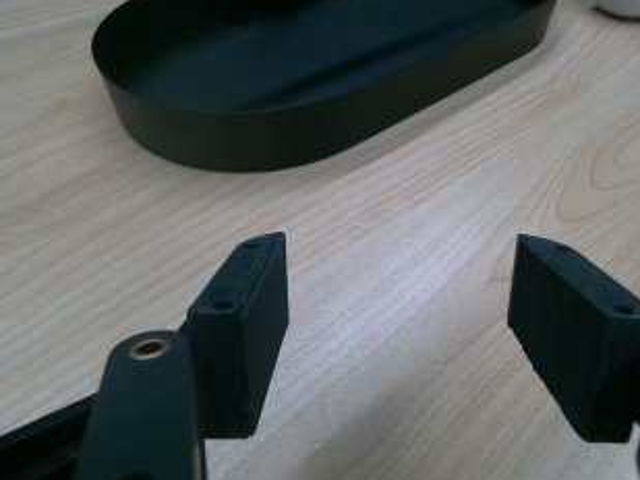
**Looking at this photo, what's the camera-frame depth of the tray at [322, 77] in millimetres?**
251

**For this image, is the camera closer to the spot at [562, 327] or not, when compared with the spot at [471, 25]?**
Yes.

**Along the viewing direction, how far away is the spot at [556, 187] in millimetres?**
191

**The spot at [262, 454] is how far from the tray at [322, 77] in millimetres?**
197

